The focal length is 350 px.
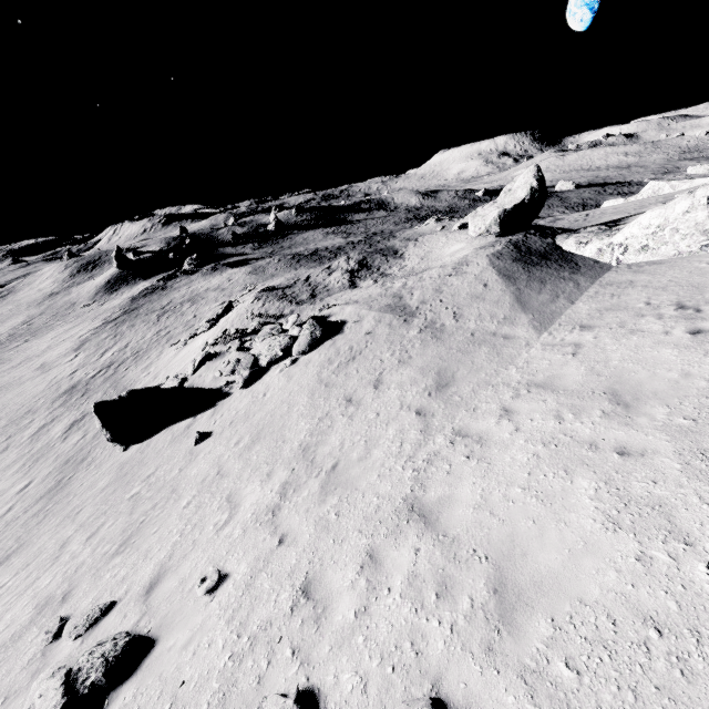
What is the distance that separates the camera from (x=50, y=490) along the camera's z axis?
15258 mm

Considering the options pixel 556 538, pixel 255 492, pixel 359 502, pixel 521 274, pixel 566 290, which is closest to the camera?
pixel 556 538

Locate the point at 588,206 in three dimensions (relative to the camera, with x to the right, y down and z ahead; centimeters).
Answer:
(4978, -3142, 7531)

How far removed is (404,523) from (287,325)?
40.1ft

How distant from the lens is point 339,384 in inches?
466

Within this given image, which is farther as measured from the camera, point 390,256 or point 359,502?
point 390,256

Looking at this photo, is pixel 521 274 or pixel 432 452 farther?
pixel 521 274

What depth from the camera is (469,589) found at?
4.49 m

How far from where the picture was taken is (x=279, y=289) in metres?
25.7

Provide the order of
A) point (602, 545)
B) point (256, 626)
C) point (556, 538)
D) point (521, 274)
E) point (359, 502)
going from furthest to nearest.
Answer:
point (521, 274) → point (359, 502) → point (256, 626) → point (556, 538) → point (602, 545)

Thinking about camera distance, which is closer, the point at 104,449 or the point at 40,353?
the point at 104,449

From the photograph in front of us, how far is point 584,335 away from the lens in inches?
366

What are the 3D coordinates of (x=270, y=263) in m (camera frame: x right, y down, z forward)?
(-11.30, -12.34, 47.88)

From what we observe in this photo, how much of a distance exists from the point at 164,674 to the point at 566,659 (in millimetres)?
5658

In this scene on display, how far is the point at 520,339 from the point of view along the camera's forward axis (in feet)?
34.5

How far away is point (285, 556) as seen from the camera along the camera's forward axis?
647 centimetres

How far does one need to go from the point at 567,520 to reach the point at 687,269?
9.93m

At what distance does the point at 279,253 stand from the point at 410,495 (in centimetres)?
6523

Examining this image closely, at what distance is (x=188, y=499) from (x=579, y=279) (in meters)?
14.5

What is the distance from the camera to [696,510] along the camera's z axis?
4.14 meters

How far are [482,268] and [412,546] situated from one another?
11.9 meters

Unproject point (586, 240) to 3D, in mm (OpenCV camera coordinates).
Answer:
(9565, -4680, 14609)

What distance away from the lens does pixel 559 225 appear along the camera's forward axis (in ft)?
114
